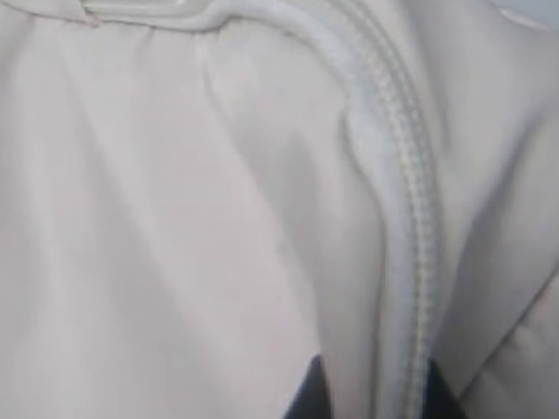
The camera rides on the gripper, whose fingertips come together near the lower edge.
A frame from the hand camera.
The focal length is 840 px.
- Test item: indicate whether the bag near (247, 409) is located left or right of the gripper.
- Left.
- remaining gripper advance to the bag near (247, 409)?
- 78 mm.
